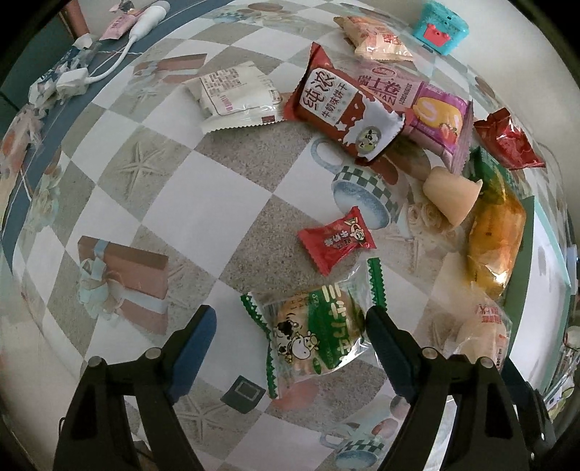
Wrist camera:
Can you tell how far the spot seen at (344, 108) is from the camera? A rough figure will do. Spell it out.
Eleven centimetres
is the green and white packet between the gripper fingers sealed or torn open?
it looks sealed, with both crimped ends closed.
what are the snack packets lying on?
a checked tablecloth
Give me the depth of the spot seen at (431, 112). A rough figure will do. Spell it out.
Ten centimetres
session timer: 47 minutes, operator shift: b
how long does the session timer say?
the session timer says 47 minutes.
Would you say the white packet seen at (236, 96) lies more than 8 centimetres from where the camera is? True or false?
True
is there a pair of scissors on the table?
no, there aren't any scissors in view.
